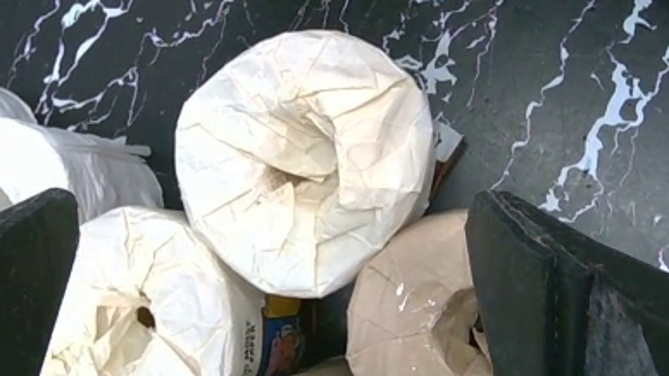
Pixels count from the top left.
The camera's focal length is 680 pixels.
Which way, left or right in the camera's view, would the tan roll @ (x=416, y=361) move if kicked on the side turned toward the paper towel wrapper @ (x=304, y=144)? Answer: right
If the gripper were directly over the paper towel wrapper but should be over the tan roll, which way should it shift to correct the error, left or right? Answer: right
